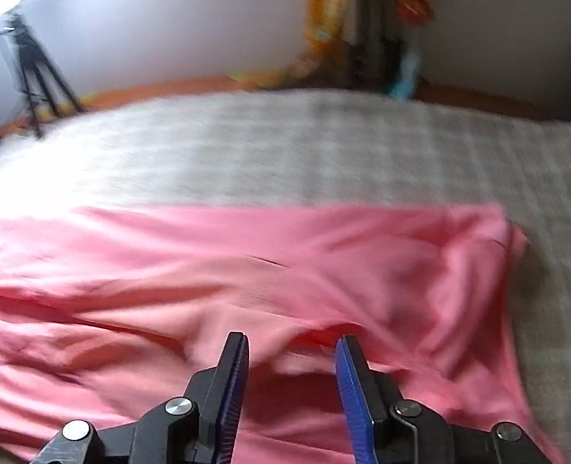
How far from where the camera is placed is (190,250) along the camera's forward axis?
26.7 cm

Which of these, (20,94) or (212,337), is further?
(20,94)

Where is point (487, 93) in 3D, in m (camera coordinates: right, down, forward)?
(0.279, -0.197, 0.390)

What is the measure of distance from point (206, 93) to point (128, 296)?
1.051 ft

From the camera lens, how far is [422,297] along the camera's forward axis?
22.7cm

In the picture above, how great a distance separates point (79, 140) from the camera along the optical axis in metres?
0.410

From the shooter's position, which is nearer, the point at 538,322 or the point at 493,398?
the point at 493,398

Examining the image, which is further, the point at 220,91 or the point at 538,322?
the point at 220,91

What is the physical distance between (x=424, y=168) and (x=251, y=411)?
266 mm

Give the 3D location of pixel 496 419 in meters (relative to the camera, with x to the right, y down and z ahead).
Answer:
(0.134, 0.116, 0.162)

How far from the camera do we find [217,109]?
1.323ft

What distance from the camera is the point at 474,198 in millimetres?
289

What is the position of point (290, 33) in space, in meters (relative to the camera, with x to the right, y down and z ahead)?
(0.007, -0.258, 0.392)

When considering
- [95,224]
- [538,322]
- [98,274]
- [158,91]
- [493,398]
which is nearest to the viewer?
[493,398]

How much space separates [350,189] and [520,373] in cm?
21.0

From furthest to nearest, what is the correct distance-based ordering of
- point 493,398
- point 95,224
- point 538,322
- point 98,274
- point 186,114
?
point 186,114, point 95,224, point 98,274, point 538,322, point 493,398

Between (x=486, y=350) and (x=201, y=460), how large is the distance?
0.693ft

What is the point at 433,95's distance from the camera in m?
0.418

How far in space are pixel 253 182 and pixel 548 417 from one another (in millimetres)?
316

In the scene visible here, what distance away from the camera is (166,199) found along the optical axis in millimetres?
310

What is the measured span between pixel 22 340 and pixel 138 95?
1.313ft

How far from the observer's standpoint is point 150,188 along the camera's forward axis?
1.054 ft

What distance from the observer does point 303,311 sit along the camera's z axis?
227 millimetres
